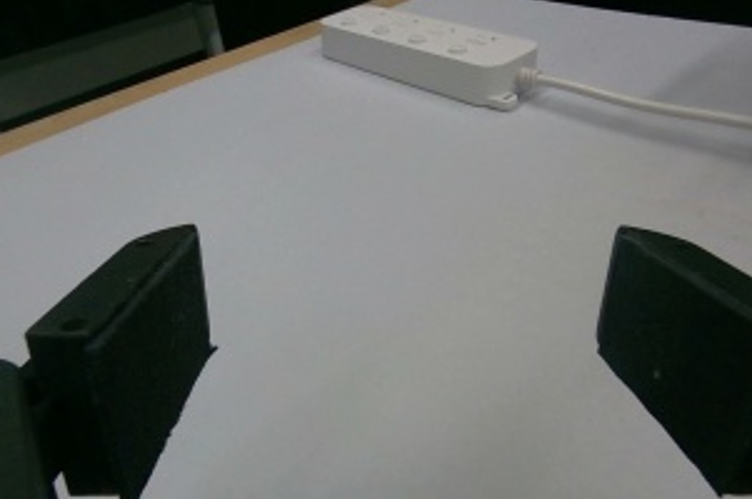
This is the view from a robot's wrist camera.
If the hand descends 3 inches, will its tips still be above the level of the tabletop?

Yes.

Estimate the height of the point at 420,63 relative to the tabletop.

0.9 inches.

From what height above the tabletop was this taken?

7.0 inches.

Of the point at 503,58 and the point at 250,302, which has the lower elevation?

The point at 250,302.

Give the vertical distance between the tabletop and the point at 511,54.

1.3 inches.

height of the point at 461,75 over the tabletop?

0.8 inches.

